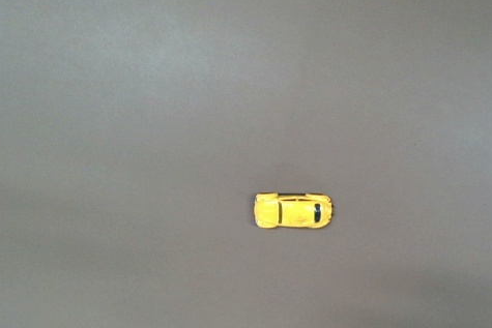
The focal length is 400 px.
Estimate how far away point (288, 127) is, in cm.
55.3
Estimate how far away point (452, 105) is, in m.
0.539
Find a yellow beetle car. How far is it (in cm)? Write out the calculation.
Location: (276, 209)
Edges: (254, 210), (331, 210)
Size in the image = 331 - 254 = 77 px
Actual size: about 10.5 cm
Depth = focal length * actual size / size in the image = 400 * 10.5 / 77 = 54.5 cm
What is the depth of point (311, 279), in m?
0.587
